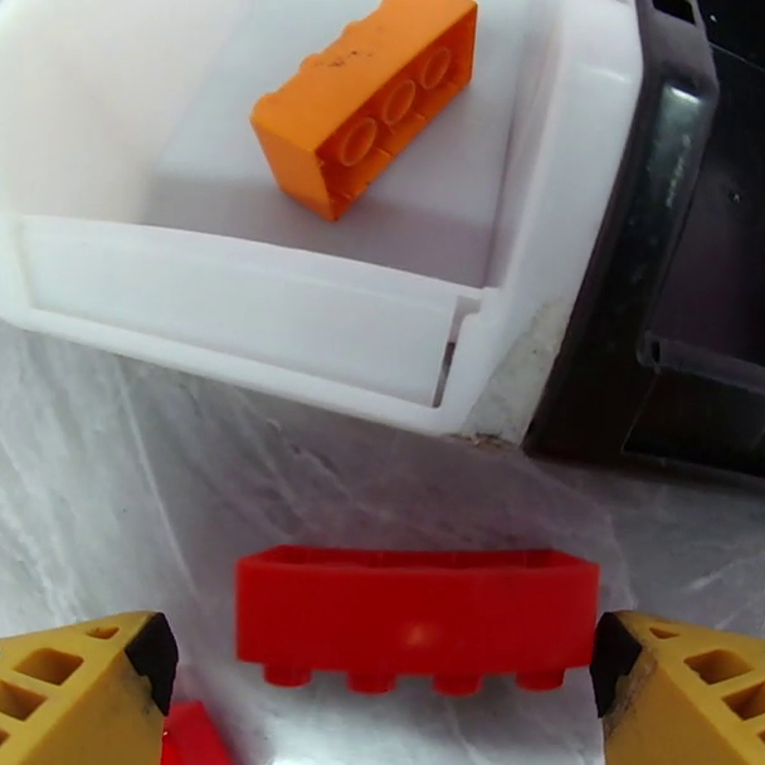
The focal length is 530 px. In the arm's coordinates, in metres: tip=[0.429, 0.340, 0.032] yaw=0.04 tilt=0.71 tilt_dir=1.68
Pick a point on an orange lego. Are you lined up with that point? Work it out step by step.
Orange lego: pixel (359, 100)
Going straight down, the gripper lands at: (389, 647)
Offset right in the picture ≈ -0.004 m
Offset up in the picture ≈ 0.108 m
Picture right, in the arm's axes = (cos(yaw), sin(yaw)) = (cos(0.04), sin(0.04)) = (0.999, 0.040)
Picture up, in the arm's axes = (-sin(yaw), cos(yaw)) = (-0.040, 0.999)
Move = offset right × picture right + offset up × picture up = -0.004 × (0.999, 0.040) + 0.108 × (-0.040, 0.999) = (-0.008, 0.108) m
Goal = tip + move = (0.429, 0.340) + (-0.008, 0.108) = (0.421, 0.448) m
Length of the move = √((-0.008)² + 0.108²) = 0.108 m
Lined up (within 0.02 m)? 0.108 ≥ 0.02, so no
